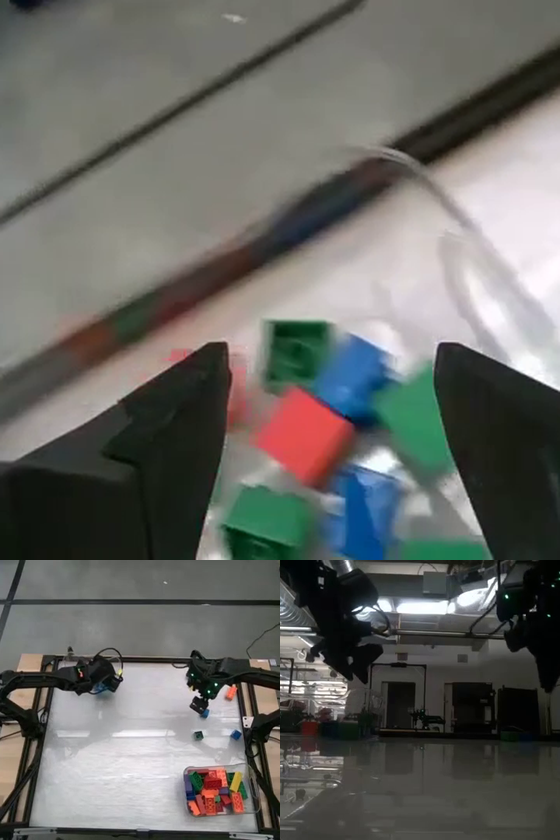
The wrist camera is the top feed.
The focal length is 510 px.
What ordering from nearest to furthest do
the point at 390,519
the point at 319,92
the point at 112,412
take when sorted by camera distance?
the point at 112,412 < the point at 390,519 < the point at 319,92

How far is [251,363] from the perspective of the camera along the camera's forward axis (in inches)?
10.56

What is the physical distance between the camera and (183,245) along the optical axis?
135.6cm

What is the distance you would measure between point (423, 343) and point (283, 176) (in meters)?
1.170

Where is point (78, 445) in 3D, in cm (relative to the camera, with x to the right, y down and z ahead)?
(-2.6, 2.2, 6.5)

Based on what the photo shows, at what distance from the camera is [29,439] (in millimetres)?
281

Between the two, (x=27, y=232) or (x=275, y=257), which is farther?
(x=27, y=232)

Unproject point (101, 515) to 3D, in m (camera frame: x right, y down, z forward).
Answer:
(-0.018, 0.024, 0.051)

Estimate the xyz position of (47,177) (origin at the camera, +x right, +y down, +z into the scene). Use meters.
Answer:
(-0.769, -0.337, 1.654)

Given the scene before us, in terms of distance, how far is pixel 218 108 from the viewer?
5.215 feet

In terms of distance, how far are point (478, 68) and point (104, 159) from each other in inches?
44.83

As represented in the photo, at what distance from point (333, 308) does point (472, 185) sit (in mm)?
106

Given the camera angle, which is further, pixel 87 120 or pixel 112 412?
pixel 87 120

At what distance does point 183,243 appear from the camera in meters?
1.359

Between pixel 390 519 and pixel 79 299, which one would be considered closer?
pixel 390 519

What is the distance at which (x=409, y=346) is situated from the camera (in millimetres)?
250

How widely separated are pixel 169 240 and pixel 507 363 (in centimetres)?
122.2

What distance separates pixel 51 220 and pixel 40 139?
15.77 inches

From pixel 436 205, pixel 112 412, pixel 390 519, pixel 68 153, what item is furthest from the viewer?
pixel 68 153

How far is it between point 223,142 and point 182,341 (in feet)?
4.277

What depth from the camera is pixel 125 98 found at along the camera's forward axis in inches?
68.75

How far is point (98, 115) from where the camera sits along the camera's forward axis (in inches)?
68.42

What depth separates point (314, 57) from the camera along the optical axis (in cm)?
158.1
